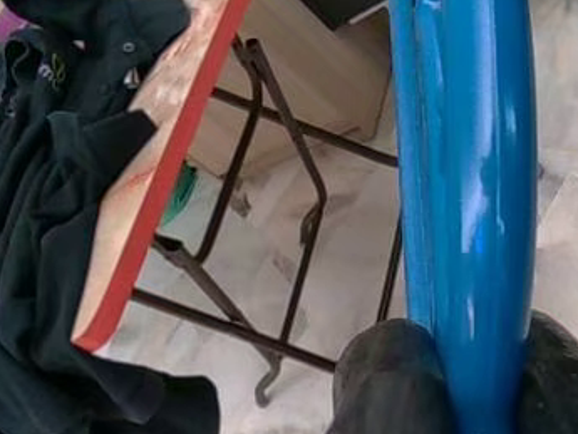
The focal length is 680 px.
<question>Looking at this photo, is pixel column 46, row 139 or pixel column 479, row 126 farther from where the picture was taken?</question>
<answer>Pixel column 46, row 139</answer>
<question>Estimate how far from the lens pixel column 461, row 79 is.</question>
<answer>0.074 m</answer>
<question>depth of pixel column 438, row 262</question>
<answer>0.074 m</answer>
